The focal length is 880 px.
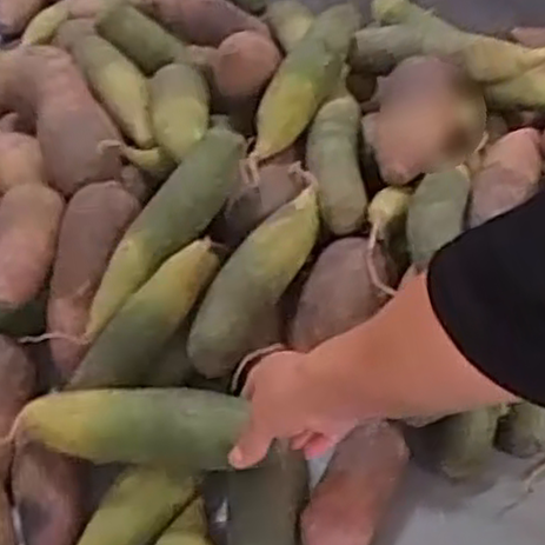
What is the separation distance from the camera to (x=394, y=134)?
84.7 centimetres

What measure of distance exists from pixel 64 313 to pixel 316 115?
0.318 meters

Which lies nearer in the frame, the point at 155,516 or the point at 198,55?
the point at 155,516

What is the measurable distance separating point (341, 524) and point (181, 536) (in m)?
0.125

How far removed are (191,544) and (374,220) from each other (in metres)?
0.326

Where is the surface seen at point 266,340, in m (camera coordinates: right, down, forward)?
(-0.005, 0.058, 0.745)

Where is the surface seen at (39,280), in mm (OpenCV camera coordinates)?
(-209, 7, 786)

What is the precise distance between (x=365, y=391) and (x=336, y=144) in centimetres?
39.1

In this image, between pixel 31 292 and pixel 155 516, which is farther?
pixel 31 292

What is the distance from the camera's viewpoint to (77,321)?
2.639ft

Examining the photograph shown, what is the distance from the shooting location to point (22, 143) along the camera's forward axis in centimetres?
91.2

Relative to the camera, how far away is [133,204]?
83.0 cm

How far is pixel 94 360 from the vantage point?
717 millimetres

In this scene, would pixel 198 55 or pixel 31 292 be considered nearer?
pixel 31 292

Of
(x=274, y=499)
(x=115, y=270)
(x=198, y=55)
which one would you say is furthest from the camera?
(x=198, y=55)

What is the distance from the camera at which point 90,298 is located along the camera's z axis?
0.799 metres

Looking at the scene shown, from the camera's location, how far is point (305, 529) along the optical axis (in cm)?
67.6

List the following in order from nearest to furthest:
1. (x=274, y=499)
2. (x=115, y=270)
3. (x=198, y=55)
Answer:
(x=274, y=499) → (x=115, y=270) → (x=198, y=55)

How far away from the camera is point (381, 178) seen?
840mm

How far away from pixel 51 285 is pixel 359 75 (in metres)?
0.416

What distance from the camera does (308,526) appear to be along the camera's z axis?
67.6cm

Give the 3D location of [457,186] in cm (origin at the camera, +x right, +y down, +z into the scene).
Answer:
(17.1, -7.9, 82.0)

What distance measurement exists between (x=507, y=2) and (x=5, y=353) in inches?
39.51
